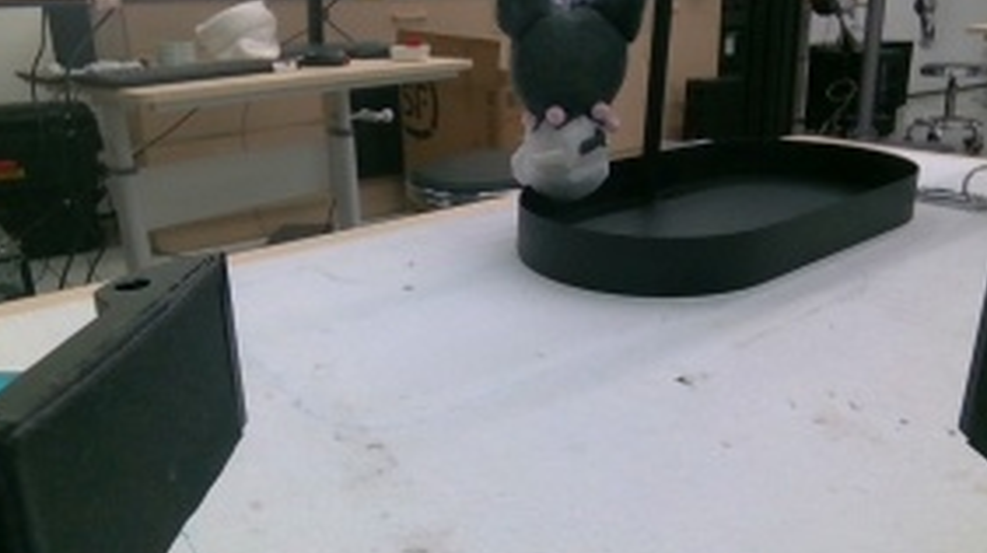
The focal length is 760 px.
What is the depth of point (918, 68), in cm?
399.8
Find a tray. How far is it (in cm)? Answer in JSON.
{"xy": [666, 250], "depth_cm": 35.6}
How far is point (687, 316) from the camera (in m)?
0.344
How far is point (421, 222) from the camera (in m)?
0.494
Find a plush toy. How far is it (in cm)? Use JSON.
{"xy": [572, 33], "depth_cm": 39.6}
